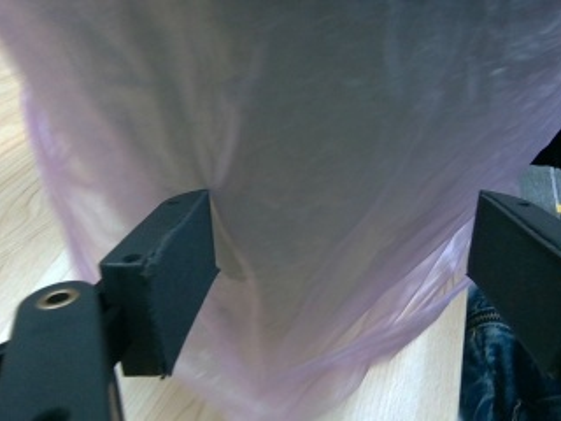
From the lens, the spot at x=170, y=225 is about 8.8 centimeters away.
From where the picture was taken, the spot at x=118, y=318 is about 7.2 centimeters away.
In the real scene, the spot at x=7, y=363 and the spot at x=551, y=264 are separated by 9.3 centimeters, point to point.
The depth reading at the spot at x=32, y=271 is 22.2 centimeters.
